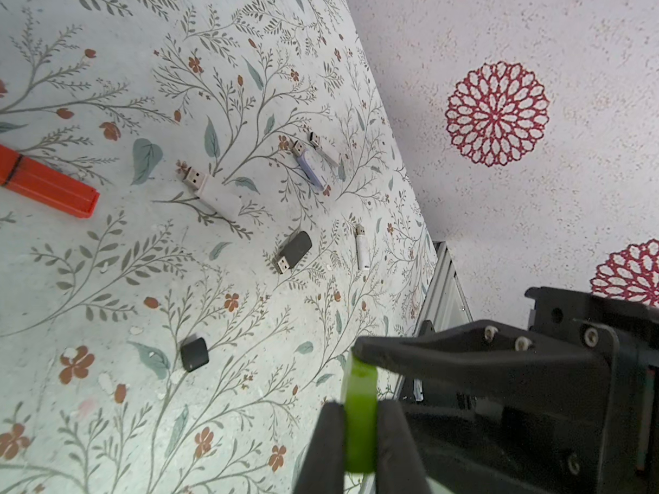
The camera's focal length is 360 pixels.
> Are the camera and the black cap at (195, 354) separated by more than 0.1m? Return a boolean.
True
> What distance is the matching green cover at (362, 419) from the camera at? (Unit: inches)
~3.5in.
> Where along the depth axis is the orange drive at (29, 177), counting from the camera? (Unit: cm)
~20.1cm.
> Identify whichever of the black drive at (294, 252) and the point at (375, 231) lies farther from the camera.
The point at (375, 231).
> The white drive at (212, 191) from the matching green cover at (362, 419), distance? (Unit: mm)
~242mm.
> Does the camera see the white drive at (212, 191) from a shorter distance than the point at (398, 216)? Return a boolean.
True
